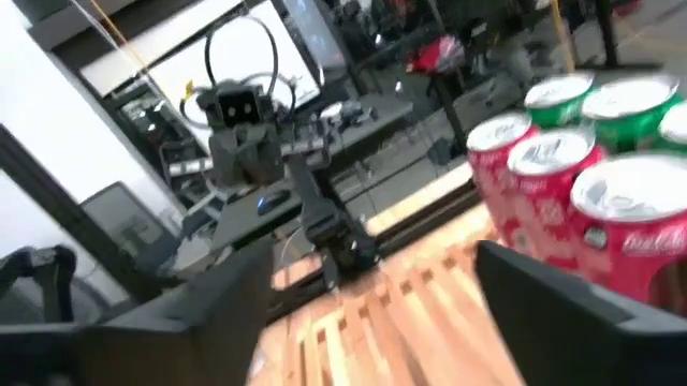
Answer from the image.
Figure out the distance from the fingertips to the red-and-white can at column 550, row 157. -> ~7.2 inches
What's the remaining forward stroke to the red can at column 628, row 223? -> ~2.1 inches
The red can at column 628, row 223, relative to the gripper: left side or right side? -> Right
